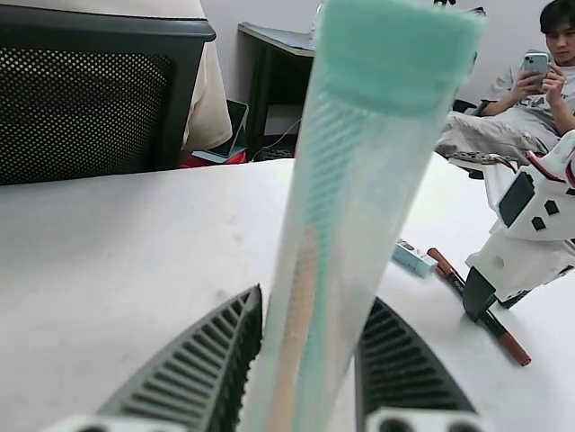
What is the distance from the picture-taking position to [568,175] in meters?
0.277

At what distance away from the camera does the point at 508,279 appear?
323mm

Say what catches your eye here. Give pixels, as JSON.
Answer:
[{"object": "pouch", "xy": [359, 179]}]

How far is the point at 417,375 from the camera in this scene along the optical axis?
0.094 m

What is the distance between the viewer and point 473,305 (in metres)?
0.355

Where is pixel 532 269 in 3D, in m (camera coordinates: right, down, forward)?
(0.193, 0.045, 0.310)

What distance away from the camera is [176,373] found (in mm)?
95

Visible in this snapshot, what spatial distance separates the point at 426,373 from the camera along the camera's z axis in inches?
3.71

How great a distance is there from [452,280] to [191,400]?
0.373m

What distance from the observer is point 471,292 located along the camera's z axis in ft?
1.172

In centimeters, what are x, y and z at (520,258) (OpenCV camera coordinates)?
(18.6, 3.7, 31.4)

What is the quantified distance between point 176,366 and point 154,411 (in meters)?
0.013

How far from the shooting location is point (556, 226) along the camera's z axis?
0.954ft
